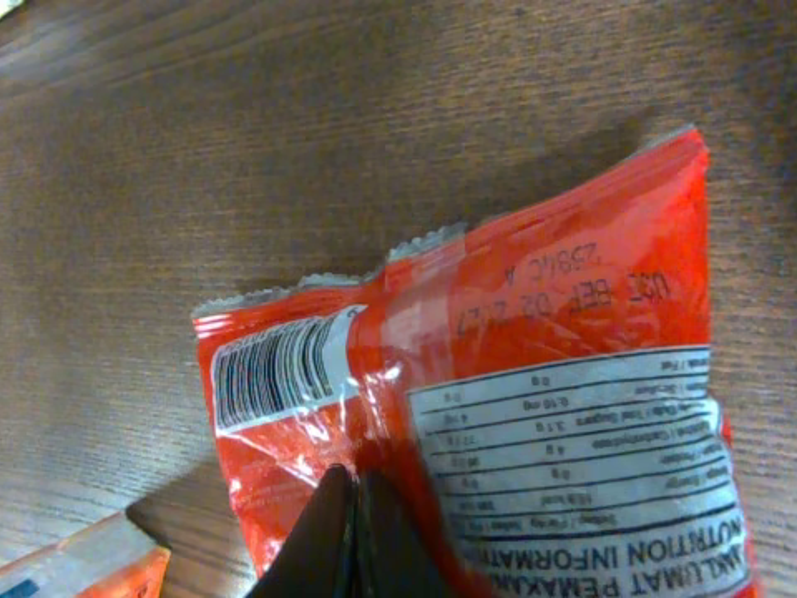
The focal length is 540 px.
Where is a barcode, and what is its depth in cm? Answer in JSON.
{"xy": [279, 371], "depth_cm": 10.6}
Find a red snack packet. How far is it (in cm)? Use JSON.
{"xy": [488, 372], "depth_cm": 8.0}
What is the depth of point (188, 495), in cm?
15.6
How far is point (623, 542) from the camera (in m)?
0.070
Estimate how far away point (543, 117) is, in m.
0.100
